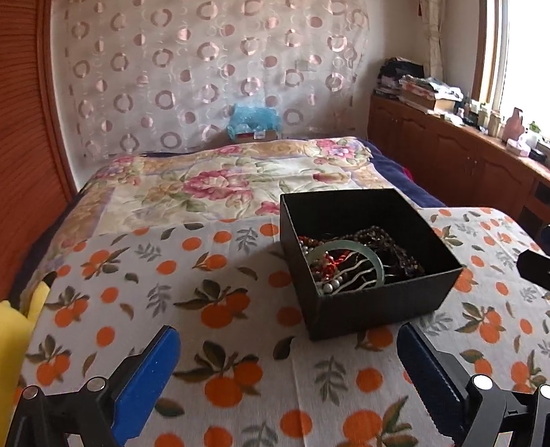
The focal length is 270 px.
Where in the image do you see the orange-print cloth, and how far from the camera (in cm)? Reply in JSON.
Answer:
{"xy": [246, 391], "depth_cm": 15.8}

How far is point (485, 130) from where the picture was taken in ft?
4.106

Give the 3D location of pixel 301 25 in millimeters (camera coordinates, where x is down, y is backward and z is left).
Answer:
(-1453, -1586, -166)

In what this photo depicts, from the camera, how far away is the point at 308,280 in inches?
7.07

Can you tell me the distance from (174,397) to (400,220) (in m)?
0.262

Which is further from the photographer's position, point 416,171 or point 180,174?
point 416,171

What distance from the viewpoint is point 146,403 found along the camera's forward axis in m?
0.069

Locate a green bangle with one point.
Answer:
[326, 247]

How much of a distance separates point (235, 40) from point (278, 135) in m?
0.796

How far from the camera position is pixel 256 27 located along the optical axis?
5.104ft

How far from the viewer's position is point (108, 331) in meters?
0.192

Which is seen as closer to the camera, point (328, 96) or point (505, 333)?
point (505, 333)

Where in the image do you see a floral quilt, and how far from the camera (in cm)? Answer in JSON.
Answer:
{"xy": [224, 180], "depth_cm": 107.1}

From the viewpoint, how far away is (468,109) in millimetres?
1376

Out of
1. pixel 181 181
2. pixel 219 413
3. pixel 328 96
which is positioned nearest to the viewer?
pixel 219 413

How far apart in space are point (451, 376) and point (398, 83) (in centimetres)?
216.7

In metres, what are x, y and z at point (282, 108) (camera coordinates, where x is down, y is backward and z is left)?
(-0.879, -1.948, -0.048)

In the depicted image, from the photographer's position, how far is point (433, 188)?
4.957 ft

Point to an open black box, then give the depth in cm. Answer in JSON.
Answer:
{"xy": [378, 308], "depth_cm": 17.7}

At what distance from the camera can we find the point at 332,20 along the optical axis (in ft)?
5.171

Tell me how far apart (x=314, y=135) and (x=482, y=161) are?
4.263 feet
